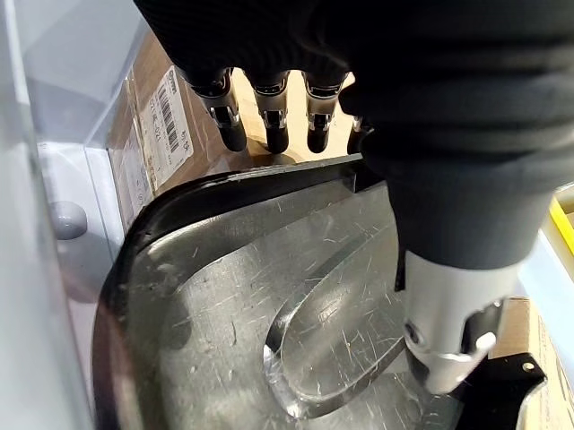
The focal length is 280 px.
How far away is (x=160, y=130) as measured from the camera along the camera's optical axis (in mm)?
223

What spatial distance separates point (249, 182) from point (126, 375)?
2.94 inches

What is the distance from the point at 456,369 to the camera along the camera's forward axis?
0.255 ft

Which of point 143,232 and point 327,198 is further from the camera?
point 327,198

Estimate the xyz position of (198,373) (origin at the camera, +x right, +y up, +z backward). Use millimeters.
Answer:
(-34, -52, -102)

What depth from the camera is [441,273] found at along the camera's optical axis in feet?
0.21

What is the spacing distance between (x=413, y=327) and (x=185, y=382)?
0.261 ft

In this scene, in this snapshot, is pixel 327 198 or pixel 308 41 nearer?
pixel 308 41

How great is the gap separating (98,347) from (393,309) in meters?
0.14

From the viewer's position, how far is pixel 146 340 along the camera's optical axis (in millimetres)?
92

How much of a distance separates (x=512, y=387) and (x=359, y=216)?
14.2 cm

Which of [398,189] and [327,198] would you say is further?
[327,198]

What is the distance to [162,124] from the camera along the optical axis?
0.722 feet

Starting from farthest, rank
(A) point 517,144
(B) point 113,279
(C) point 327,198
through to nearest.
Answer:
1. (C) point 327,198
2. (B) point 113,279
3. (A) point 517,144

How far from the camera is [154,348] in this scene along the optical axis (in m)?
0.10

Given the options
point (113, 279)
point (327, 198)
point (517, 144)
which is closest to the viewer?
point (517, 144)

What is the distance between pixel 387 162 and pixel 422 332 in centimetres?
4.8

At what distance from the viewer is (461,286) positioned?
6.4cm

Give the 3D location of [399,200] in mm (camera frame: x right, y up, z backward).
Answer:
(24, 7, -64)

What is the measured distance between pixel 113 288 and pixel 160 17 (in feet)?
0.25

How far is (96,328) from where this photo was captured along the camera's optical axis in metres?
0.09

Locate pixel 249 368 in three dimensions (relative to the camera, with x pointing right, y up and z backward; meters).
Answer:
(-0.017, -0.055, -0.112)

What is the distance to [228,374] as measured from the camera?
108 mm
